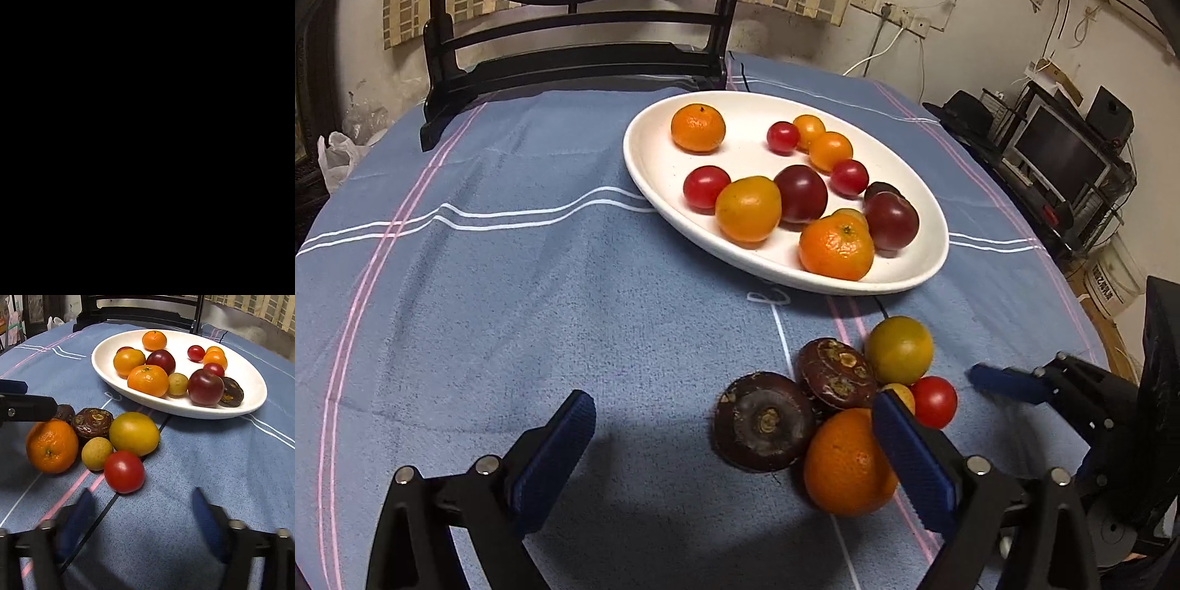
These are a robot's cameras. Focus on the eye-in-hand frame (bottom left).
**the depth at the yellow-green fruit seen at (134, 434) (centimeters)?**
~13.0 cm

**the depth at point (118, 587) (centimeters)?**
~8.4 cm

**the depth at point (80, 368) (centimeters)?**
~24.1 cm

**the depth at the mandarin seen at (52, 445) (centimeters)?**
~11.1 cm

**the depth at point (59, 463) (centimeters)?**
~11.8 cm

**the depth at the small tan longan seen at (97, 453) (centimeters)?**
~12.7 cm

